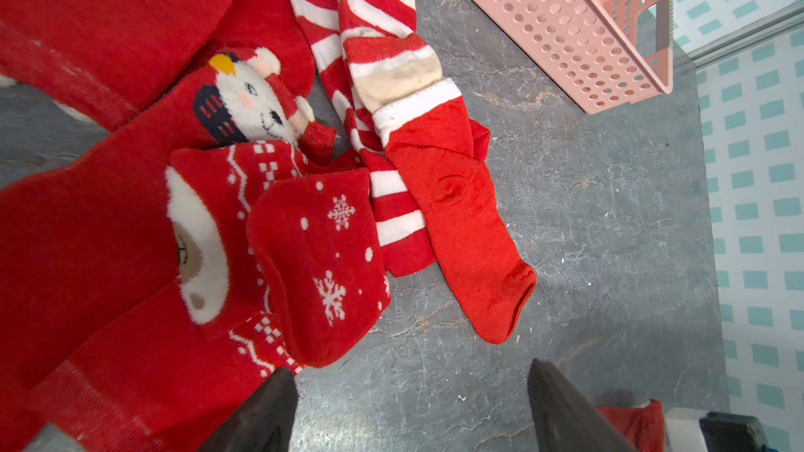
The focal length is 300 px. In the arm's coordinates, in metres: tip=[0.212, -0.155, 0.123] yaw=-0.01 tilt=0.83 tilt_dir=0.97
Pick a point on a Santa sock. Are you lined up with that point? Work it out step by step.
Santa sock: pixel (311, 228)
Spot straight below the gripper: (345, 348)
Offset right in the image ~ -0.020 m
Offset up in the image ~ 0.053 m
Image right, in the arm's axes = (cos(yaw), sin(yaw)) = (cos(-0.01), sin(-0.01)) = (1.000, -0.010)
Image up, in the arm's axes = (-sin(yaw), cos(yaw)) = (0.010, 1.000)
Move = offset right * image right + offset up * image up = -0.020 * (1.000, -0.010) + 0.053 * (0.010, 1.000) = (-0.019, 0.053) m
Target = tip + move = (0.212, -0.155) + (-0.019, 0.053) = (0.193, -0.102) m
Distance to move = sqrt((-0.019)**2 + 0.053**2) = 0.056 m
Lined up (within 0.02 m)? 0.056 >= 0.02, so no
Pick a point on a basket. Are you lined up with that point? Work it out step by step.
Basket: pixel (567, 2)
Spot straight below the gripper: (345, 348)
Offset right in the image ~ 0.189 m
Offset up in the image ~ 0.256 m
Image right, in the arm's axes = (cos(yaw), sin(yaw)) = (cos(-0.01), sin(-0.01)) = (1.000, -0.010)
Image up, in the arm's axes = (-sin(yaw), cos(yaw)) = (0.010, 1.000)
Move = offset right * image right + offset up * image up = 0.189 * (1.000, -0.010) + 0.256 * (0.010, 1.000) = (0.192, 0.254) m
Target = tip + move = (0.212, -0.155) + (0.192, 0.254) = (0.404, 0.099) m
Distance to move = sqrt(0.192**2 + 0.254**2) = 0.318 m
Lined up (within 0.02 m)? 0.318 >= 0.02, so no
